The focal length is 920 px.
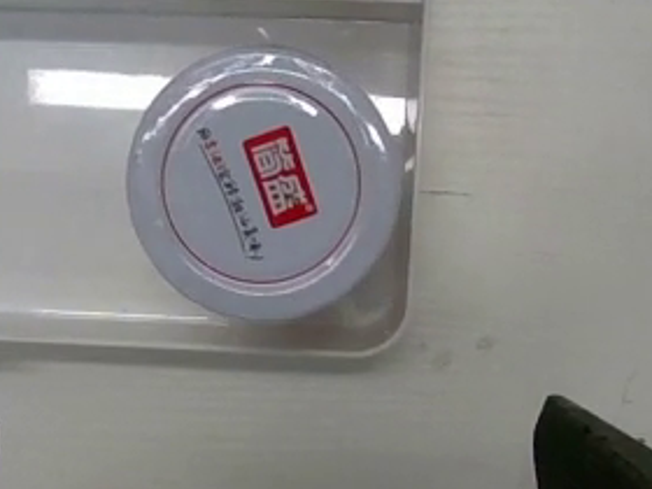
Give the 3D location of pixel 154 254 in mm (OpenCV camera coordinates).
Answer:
(-39, 3, 208)

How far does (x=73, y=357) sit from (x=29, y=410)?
0.025 metres

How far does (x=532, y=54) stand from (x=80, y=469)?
0.206m

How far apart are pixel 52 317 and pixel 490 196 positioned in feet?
0.497

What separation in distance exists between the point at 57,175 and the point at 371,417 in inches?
5.22

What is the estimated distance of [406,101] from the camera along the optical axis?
298 millimetres

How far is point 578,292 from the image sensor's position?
0.996ft

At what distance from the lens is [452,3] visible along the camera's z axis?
298 millimetres

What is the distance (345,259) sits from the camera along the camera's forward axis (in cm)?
20.6

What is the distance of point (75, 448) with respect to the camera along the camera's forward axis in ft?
1.023

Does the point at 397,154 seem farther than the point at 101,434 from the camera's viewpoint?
No

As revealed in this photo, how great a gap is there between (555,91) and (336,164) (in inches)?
4.85

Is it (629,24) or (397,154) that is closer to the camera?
(397,154)

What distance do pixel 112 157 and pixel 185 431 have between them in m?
0.096

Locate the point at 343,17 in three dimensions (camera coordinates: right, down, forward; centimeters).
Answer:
(0.5, -7.1, 29.4)

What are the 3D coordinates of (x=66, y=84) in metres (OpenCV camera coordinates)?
(-0.084, -0.051, 0.298)

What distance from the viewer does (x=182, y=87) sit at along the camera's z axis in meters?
0.204

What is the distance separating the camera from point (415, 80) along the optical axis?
29.7cm

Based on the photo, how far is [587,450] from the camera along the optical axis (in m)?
0.124

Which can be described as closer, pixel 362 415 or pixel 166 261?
pixel 166 261

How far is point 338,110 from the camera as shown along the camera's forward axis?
203 millimetres
